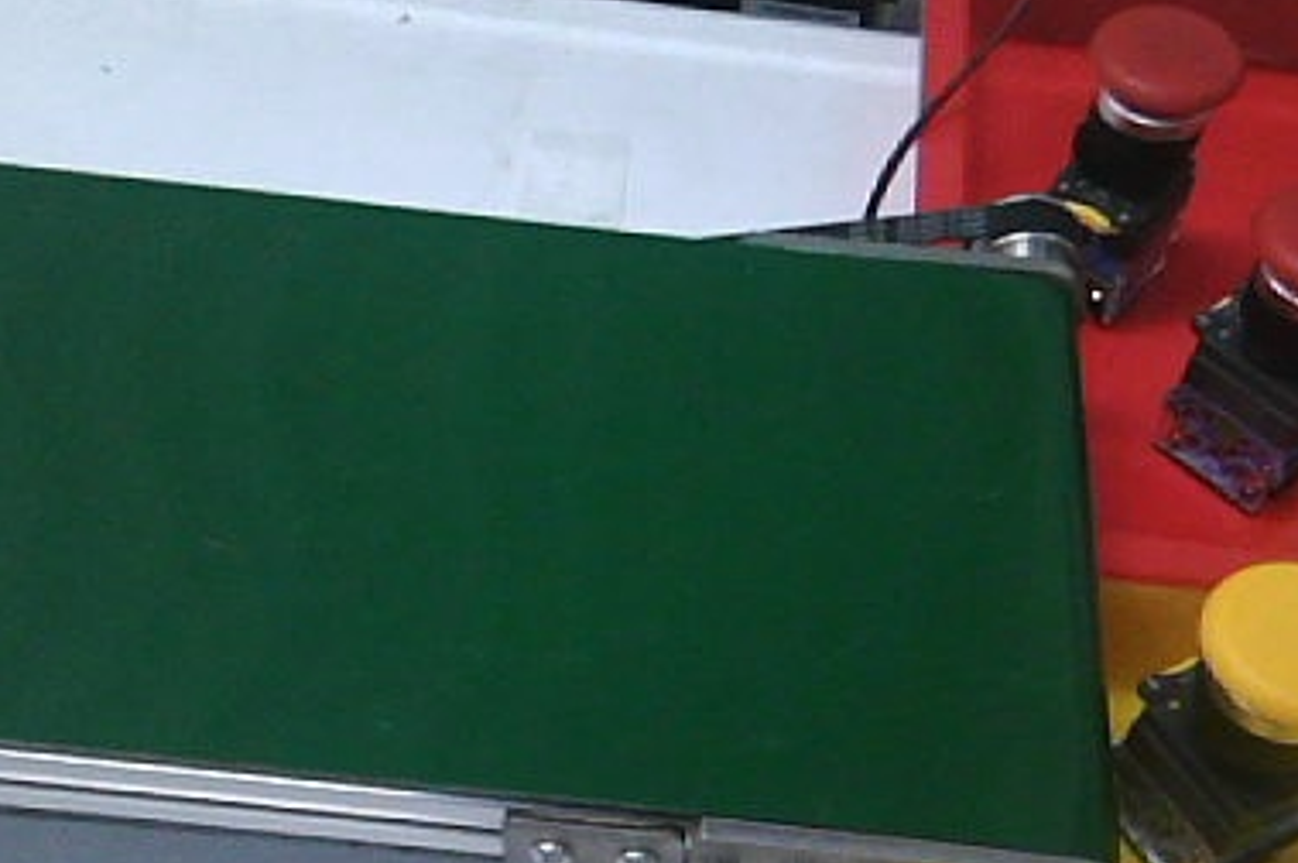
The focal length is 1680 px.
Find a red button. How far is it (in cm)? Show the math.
Pixel: (1169, 66)
Edges: (1094, 63), (1241, 63)
Size in the image = 1241 - 1094 = 147 px
Real size ≈ 3.6 cm
Distance = focal length * real size / size in the image = 1680 * 3.6 / 147 = 41.1 cm
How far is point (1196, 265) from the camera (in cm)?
48.6
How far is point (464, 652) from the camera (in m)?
0.316
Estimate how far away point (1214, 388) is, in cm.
41.7
